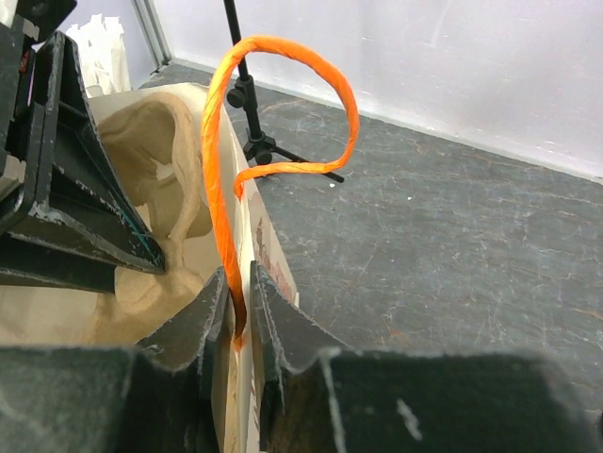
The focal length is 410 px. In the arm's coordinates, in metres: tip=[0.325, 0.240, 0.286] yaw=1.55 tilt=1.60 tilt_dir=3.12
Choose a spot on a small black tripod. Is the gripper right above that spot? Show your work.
Small black tripod: pixel (262, 145)
Going straight down, the gripper lands at: (240, 273)
Gap right in the picture ≈ -0.011 m, ignoring height (the point only appears right of the landing spot because of the viewpoint)
Gap up in the picture ≈ 0.334 m
Picture right, in the arm's axes = (cos(yaw), sin(yaw)) = (cos(1.55), sin(1.55)) = (0.021, 1.000)
Picture up, in the arm's axes = (-sin(yaw), cos(yaw)) = (-1.000, 0.021)
Move = gap right · picture right + gap up · picture up = -0.011 · (0.021, 1.000) + 0.334 · (-1.000, 0.021) = (-0.334, -0.004) m
Target = tip + move = (0.325, 0.240) + (-0.334, -0.004) = (-0.009, 0.236) m
Length of the move = √((-0.334)² + (-0.004)²) = 0.334 m
Lined up (within 0.02 m)? 0.334 ≥ 0.02, so no
